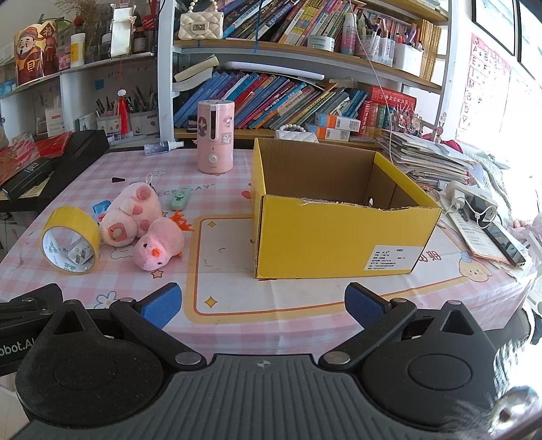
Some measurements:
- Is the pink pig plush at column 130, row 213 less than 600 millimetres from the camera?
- Yes.
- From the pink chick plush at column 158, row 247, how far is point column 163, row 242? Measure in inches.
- 0.3 inches.
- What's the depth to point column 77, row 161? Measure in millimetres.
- 536 millimetres.
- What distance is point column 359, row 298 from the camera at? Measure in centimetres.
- 11.4 centimetres.
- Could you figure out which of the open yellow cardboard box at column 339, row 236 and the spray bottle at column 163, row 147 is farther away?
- The spray bottle.
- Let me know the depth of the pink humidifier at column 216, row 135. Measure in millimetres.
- 513 millimetres.
